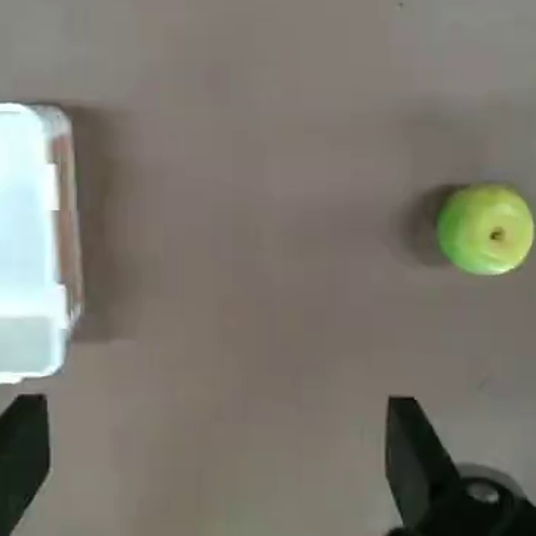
Can you estimate how wide the green apple actually is? [centimeters] A rough figure will do. Return JSON.

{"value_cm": 8}

Camera distance of the green apple? [centimeters] A rough figure will do. Return JSON.

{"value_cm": 50}

